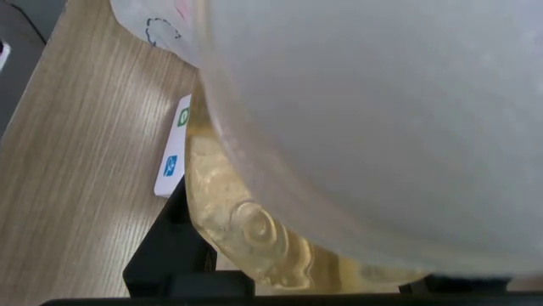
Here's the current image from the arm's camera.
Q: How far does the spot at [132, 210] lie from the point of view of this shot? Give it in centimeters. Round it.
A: 23 centimeters
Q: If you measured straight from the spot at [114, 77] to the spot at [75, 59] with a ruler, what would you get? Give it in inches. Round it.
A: 1 inch
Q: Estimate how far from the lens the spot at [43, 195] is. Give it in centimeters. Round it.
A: 20 centimeters
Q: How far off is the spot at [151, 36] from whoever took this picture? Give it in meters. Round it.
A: 0.25 meters
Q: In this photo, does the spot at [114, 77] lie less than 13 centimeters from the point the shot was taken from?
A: no
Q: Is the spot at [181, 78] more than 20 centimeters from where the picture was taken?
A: yes
